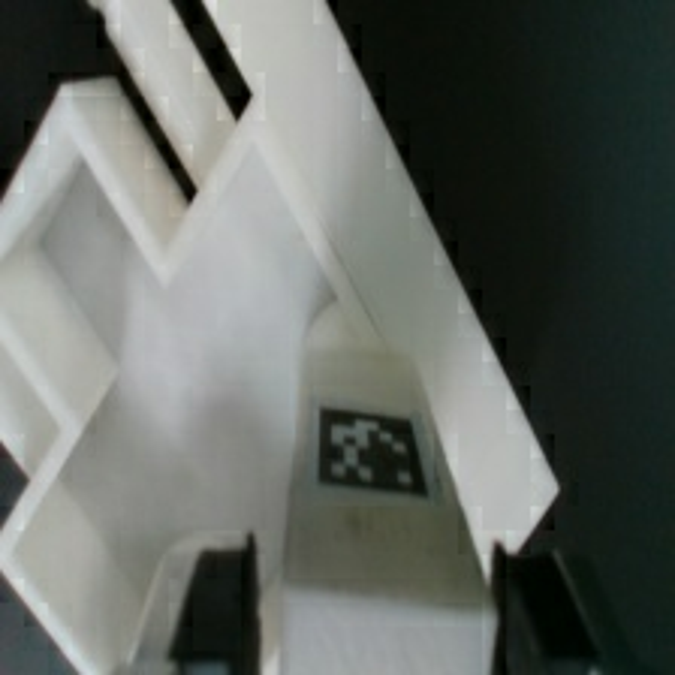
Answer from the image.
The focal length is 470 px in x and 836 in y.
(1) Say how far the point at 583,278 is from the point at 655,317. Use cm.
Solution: Straight line: 2.7 centimeters.
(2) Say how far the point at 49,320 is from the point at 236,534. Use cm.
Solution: Straight line: 6.7 centimeters.
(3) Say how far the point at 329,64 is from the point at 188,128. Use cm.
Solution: Straight line: 3.9 centimeters.
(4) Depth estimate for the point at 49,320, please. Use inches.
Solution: 5.2 inches.
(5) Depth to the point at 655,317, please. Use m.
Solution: About 0.158 meters.
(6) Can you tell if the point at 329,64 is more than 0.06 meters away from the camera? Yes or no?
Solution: yes
